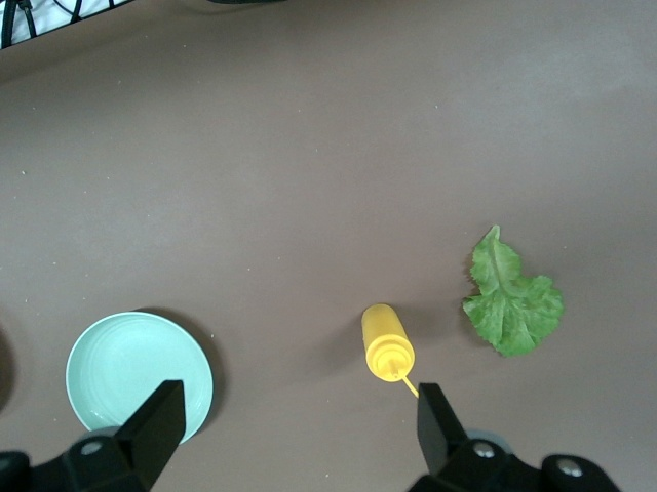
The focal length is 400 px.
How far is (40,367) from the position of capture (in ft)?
1.813

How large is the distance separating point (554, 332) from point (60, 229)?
26.60 inches

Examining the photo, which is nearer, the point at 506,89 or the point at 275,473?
the point at 506,89

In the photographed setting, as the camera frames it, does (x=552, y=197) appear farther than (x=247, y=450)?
No

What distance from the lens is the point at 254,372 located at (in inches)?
21.36

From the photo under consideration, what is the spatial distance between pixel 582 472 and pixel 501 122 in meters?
0.479

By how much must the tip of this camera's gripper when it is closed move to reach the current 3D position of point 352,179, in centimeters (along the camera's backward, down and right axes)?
(-34.5, -14.6, 3.8)

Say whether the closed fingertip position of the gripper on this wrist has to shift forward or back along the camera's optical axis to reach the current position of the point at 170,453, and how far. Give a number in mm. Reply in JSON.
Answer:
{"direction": "back", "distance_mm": 25}

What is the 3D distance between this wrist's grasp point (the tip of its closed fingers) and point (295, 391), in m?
0.406

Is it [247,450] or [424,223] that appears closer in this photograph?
[424,223]

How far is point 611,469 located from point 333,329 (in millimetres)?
430

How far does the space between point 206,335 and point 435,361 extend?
0.311 m

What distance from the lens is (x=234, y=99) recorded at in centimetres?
50.2

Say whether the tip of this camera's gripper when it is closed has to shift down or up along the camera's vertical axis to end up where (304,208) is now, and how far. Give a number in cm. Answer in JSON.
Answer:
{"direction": "up", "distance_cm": 11.0}

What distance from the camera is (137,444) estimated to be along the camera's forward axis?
0.372ft

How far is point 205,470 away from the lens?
562 millimetres

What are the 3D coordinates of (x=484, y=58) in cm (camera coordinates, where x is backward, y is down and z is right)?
(-48.6, -23.3, 18.9)

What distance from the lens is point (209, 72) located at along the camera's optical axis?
1.638 feet

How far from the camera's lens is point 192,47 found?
49.7 centimetres

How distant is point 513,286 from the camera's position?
1.657 feet

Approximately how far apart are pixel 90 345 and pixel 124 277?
103mm

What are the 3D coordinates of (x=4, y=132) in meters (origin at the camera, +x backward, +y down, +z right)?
(-0.517, -0.151, -0.429)

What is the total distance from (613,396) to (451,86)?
0.465 meters

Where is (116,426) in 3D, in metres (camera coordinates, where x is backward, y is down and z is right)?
(-0.541, 0.247, -0.295)

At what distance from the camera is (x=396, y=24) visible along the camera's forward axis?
48.5 centimetres
